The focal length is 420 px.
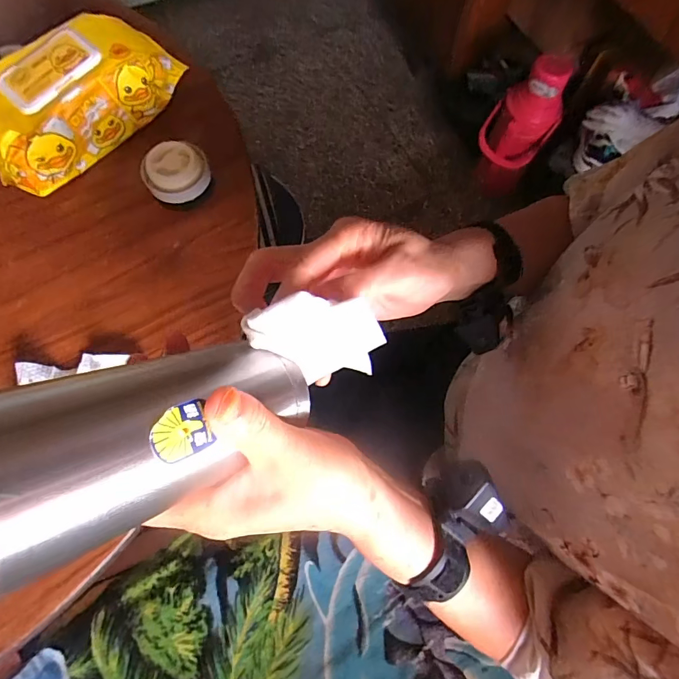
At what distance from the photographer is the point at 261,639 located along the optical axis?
1.847 ft

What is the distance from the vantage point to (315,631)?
0.57m

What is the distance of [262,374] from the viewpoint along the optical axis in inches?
8.87

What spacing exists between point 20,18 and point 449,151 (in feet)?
3.84

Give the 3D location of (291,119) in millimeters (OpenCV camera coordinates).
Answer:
(-169, -772, 1472)

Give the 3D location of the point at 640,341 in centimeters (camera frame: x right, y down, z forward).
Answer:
(18.7, 0.1, 26.1)

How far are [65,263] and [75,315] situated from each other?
0.06 meters

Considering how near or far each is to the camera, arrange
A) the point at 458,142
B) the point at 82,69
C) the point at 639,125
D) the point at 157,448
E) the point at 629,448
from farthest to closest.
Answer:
the point at 458,142
the point at 639,125
the point at 82,69
the point at 629,448
the point at 157,448

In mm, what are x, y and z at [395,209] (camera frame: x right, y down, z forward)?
(167, -391, 1261)

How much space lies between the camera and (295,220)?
2.812ft

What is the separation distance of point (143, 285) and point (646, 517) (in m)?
0.44

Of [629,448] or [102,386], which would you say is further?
[629,448]

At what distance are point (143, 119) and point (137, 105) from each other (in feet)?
0.08

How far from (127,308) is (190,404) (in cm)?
28.4

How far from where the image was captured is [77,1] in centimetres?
55.2

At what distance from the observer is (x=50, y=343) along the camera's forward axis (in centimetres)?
39.9

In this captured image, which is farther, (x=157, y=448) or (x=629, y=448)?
(x=629, y=448)

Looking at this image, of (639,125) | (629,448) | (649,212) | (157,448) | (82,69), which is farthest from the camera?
(639,125)

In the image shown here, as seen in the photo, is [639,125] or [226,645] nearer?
[226,645]

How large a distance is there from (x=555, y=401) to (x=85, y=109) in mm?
511

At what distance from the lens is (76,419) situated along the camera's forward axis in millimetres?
160

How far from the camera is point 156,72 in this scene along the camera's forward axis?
45.3 cm

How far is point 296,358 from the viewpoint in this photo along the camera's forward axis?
23.3 cm
